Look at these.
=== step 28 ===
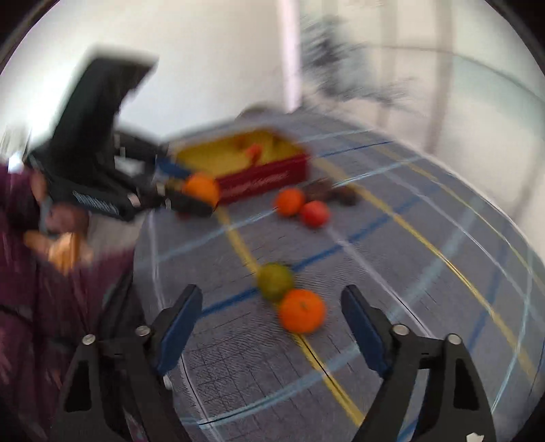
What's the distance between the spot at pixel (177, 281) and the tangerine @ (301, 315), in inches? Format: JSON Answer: {"estimate_in": 6}
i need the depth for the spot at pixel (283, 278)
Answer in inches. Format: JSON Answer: {"estimate_in": 7}
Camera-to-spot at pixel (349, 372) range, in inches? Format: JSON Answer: {"estimate_in": 6}
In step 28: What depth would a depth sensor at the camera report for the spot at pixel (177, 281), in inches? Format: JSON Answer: {"estimate_in": 9}
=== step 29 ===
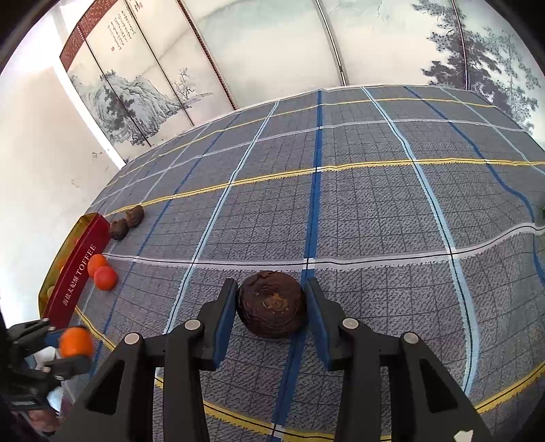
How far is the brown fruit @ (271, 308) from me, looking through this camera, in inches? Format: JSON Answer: {"estimate_in": 4}
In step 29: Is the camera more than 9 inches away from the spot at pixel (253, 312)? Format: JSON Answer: {"estimate": false}
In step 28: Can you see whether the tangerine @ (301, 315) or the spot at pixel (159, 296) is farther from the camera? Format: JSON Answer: {"estimate": "spot at pixel (159, 296)"}
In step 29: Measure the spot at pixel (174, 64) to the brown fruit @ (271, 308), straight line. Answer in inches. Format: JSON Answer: {"estimate_in": 49}
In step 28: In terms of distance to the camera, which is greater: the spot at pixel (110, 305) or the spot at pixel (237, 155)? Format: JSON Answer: {"estimate": "spot at pixel (237, 155)"}
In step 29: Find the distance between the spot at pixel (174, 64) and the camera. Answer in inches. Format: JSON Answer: {"estimate_in": 30}
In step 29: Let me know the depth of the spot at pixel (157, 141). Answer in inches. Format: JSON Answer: {"estimate_in": 52}
